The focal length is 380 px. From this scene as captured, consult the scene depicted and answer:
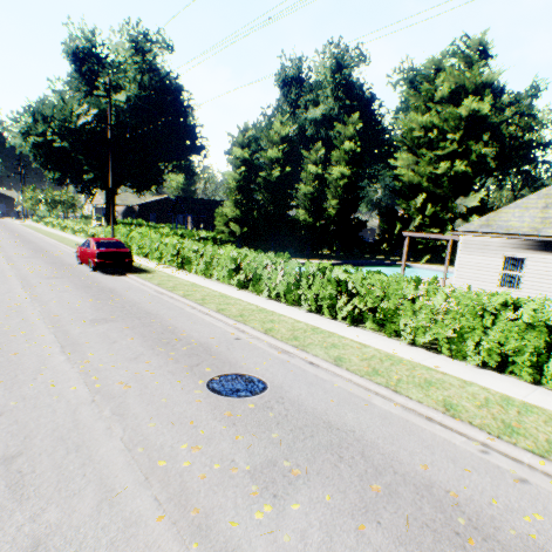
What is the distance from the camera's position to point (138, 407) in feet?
19.2

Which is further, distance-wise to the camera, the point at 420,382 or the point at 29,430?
the point at 420,382

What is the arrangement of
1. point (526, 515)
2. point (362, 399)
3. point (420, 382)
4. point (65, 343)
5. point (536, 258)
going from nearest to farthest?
point (526, 515) → point (362, 399) → point (420, 382) → point (65, 343) → point (536, 258)

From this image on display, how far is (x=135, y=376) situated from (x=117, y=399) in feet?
3.04

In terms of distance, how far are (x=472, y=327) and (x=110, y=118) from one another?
92.6 ft

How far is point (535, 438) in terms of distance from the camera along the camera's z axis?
5.34 metres

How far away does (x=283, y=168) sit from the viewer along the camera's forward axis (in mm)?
39848

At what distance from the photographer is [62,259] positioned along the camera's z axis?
23529 millimetres

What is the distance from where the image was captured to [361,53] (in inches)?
2147

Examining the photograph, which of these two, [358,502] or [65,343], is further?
[65,343]

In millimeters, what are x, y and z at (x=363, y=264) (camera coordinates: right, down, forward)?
(9106, -1082, 38478)

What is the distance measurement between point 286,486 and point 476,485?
7.85ft

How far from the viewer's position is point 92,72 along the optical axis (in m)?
44.5

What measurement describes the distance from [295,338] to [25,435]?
6.27 meters

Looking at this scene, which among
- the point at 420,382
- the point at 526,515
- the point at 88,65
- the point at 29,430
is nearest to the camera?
the point at 526,515

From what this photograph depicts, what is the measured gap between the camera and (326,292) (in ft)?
40.5

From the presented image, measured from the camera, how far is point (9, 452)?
454 cm

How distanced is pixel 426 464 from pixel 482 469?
764mm

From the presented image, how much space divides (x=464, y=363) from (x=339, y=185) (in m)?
39.9

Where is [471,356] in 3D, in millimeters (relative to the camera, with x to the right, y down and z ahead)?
(4710, 1956, 8663)

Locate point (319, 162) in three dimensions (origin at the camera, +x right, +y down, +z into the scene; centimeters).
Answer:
(499, -1261, 4347)

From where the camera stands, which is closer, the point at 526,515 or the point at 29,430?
the point at 526,515

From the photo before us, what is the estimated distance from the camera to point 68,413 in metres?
5.55
